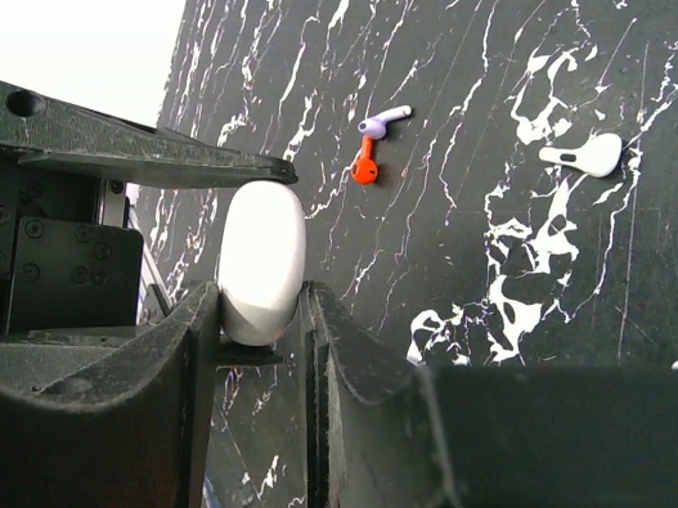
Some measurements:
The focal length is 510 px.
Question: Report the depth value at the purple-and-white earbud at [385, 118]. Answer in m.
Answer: I'd say 0.297 m.

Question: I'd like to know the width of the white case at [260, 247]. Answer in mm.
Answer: Probably around 24 mm.

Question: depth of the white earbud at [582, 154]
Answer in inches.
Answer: That's 7.6 in.

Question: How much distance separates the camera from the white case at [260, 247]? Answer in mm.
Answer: The camera is 137 mm from the white case at [260, 247].

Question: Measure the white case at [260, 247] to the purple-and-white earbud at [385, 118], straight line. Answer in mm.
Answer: The distance is about 186 mm.

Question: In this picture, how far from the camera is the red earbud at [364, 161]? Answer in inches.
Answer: Estimated at 11.8 in.

